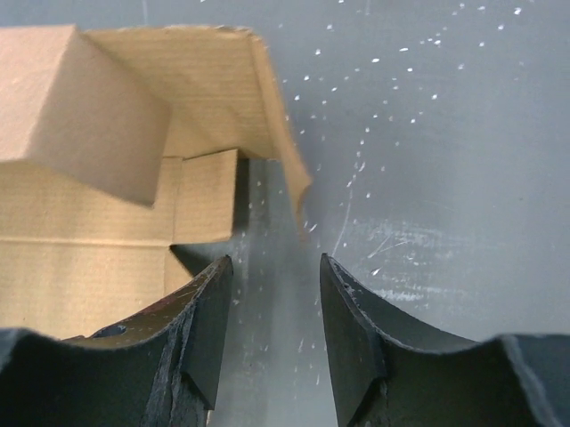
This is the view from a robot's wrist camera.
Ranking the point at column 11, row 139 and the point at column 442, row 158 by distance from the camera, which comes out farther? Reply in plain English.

The point at column 442, row 158 is further away.

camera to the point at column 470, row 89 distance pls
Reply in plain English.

It's 18.0cm away.

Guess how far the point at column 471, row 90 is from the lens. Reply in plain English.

About 18.0cm.

